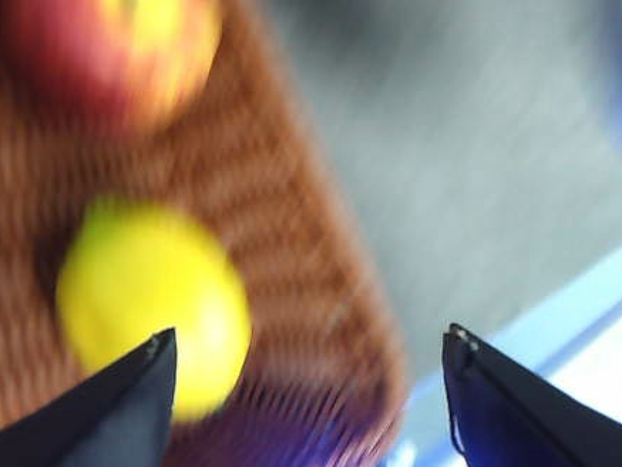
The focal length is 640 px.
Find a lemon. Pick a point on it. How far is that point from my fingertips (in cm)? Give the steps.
Where the fingertips would meet: at (312, 347), depth: about 13.3 cm
Lemon: at (153, 294), depth: about 22.4 cm
Ahead = object depth - fingertip depth = 22.4 - 13.3 = 9.1 cm
Right of the fingertips: about -5.5 cm
Down from the fingertips: about 0.0 cm
Distance = sqrt(ahead^2 + right^2 + down^2) = sqrt(9.1^2 + (-5.5)^2 + 0.0^2) = 10.6 cm
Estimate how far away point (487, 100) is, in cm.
45.0
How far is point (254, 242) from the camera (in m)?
0.28
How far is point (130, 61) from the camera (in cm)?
21.6
